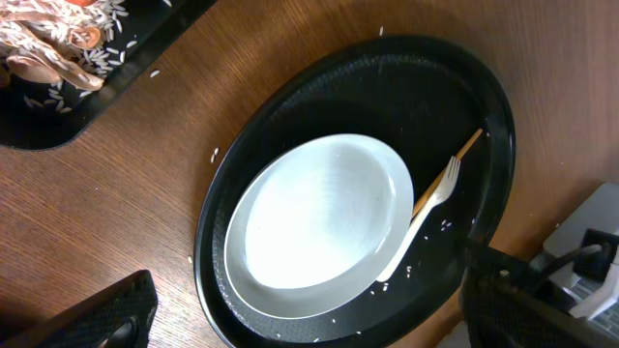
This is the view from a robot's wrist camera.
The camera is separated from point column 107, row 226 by 22.1 centimeters.
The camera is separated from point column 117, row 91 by 17.6 centimeters.
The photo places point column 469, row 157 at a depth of 34.9 centimeters.
